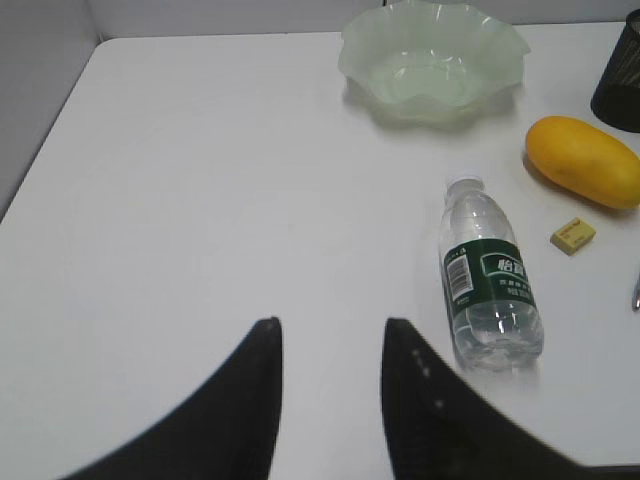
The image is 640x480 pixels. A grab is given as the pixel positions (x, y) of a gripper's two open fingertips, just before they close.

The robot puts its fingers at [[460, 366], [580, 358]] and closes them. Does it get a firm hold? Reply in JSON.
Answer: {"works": false, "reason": "slips"}

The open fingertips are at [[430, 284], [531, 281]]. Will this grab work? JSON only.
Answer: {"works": true}

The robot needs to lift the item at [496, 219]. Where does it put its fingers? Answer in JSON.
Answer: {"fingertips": [[428, 258], [524, 258]]}

